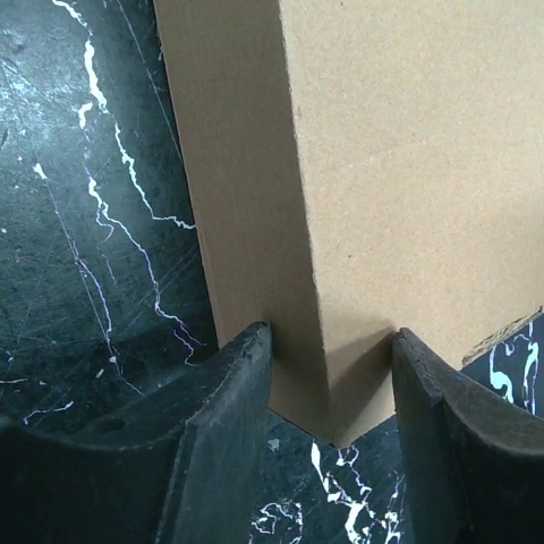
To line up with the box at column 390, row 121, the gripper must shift right.
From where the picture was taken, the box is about 14 centimetres away.
